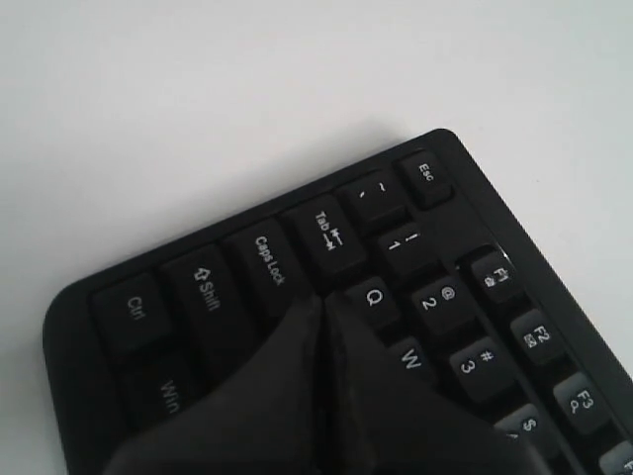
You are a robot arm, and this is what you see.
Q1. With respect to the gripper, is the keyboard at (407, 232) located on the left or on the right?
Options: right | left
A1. right

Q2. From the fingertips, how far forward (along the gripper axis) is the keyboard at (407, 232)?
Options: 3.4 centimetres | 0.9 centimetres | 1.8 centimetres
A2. 3.4 centimetres

